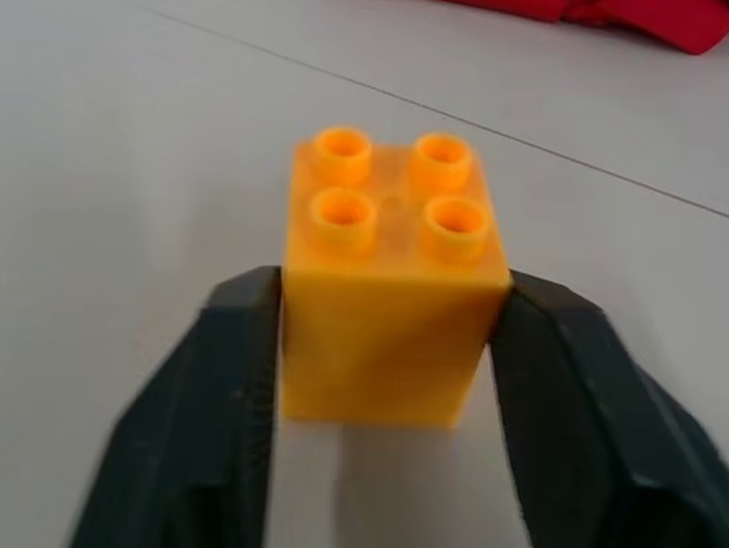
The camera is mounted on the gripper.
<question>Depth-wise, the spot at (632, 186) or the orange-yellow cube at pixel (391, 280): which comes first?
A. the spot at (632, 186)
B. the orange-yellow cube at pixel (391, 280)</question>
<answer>B</answer>
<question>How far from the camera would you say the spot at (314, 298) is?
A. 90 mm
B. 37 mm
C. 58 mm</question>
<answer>A</answer>
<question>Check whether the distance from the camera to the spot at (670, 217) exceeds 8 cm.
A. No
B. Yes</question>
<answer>B</answer>
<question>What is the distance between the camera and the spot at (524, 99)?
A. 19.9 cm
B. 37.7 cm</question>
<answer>A</answer>
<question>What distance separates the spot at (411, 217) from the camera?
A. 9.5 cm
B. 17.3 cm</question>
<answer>A</answer>
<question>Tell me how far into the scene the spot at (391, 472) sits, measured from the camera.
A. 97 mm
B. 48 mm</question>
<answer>A</answer>
